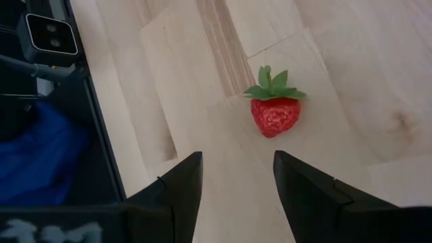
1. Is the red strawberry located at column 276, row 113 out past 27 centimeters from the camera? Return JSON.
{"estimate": false}
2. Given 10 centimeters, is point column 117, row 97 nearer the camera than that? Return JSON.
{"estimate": false}
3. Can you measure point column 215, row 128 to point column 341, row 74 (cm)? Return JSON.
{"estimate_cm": 9.8}
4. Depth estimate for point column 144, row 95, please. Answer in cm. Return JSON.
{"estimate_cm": 21.8}
